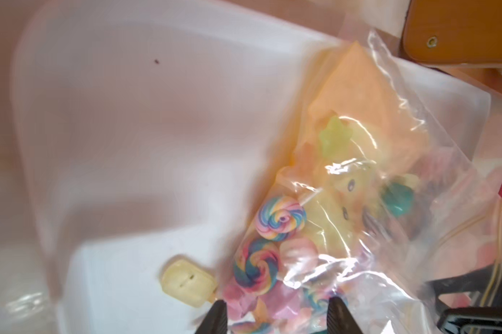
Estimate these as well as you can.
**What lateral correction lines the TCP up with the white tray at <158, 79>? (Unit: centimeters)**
I'd say 4.0 centimeters to the left.

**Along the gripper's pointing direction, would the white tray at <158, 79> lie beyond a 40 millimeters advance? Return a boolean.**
False

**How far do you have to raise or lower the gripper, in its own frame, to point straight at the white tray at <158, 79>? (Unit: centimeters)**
Go 7.7 centimeters up.

